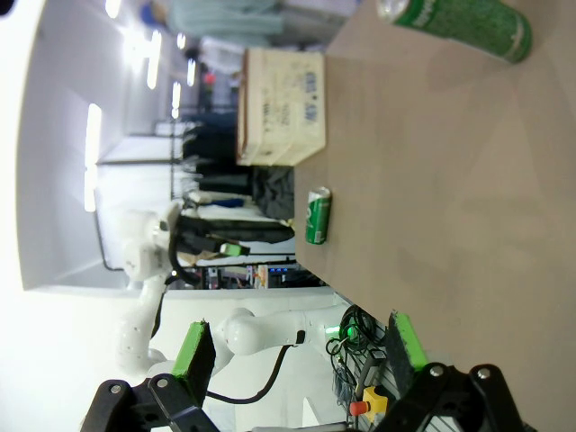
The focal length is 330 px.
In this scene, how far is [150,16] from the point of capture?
5.225ft

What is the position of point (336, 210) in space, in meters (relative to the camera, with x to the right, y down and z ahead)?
(0.110, -0.032, 0.745)

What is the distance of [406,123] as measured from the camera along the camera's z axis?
0.433 metres

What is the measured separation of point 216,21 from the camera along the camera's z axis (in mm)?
1523

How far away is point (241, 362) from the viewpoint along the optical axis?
1.935 metres

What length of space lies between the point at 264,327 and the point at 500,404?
0.887 m

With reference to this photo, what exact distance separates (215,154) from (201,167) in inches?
5.50

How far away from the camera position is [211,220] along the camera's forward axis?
1.978 meters

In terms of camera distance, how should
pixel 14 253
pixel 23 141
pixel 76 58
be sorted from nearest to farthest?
pixel 14 253 < pixel 23 141 < pixel 76 58

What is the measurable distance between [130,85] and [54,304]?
7.931 feet

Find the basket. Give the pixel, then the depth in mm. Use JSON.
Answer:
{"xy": [278, 107], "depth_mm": 764}

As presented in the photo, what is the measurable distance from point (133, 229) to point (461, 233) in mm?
710

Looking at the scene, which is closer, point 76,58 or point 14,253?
point 14,253

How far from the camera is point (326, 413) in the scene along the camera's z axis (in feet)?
3.345

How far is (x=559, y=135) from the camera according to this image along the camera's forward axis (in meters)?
0.189

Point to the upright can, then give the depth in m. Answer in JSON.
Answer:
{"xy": [454, 22], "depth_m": 0.182}

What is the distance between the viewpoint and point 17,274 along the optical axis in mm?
1446

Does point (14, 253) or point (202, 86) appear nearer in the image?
point (14, 253)

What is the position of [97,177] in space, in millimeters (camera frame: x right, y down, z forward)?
(-1426, -346, 2140)
